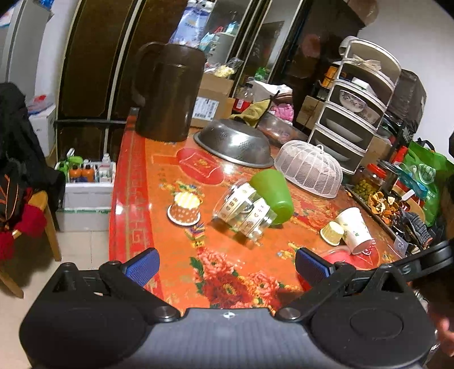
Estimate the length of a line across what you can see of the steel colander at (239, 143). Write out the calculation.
Actual size ≈ 21.9 cm
Opposite edges: (202, 129), (271, 155)
Size in the image = √((271 − 202)² + (155 − 129)²) = 74 px
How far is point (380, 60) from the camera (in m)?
0.450
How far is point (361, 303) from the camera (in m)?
0.055
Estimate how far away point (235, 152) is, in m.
0.547
